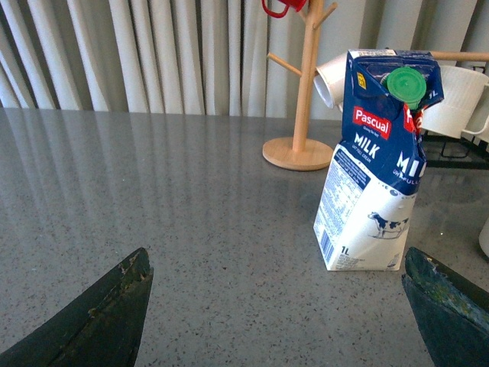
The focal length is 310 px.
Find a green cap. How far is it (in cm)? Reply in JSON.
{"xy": [406, 83], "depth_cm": 22.3}
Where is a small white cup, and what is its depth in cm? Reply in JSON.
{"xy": [447, 118], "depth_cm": 46.6}
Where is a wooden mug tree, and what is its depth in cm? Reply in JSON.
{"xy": [298, 153], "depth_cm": 53.2}
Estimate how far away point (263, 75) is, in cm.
69.8
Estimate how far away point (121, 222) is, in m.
0.36
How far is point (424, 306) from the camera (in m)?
0.09
